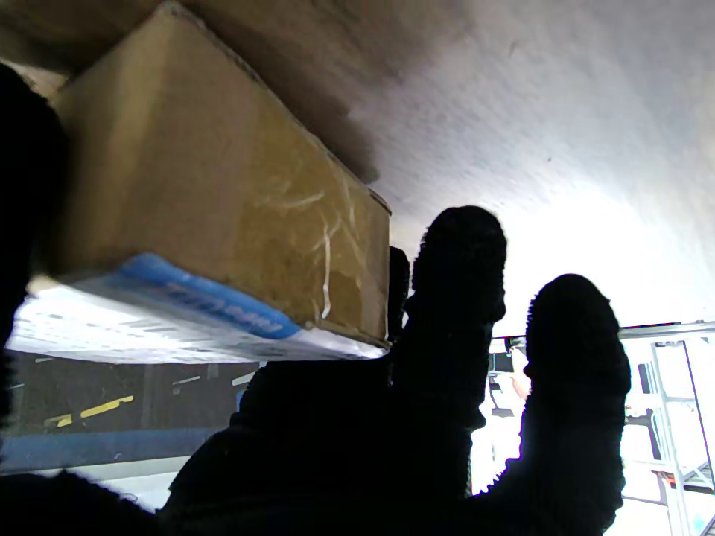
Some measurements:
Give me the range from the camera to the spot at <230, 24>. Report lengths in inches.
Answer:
2.6
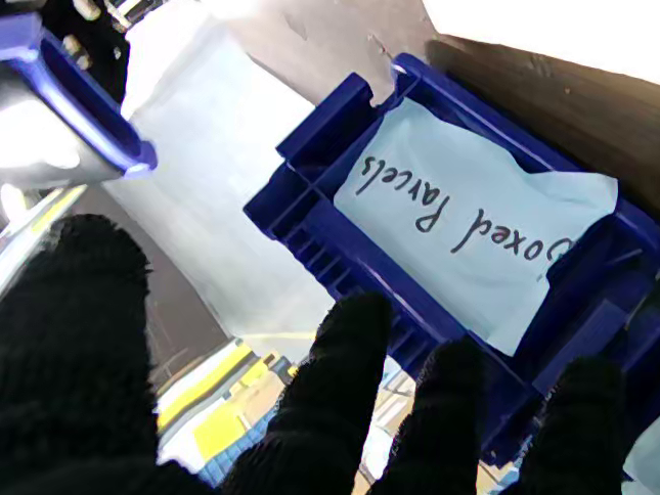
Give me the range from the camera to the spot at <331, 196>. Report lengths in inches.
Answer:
12.8
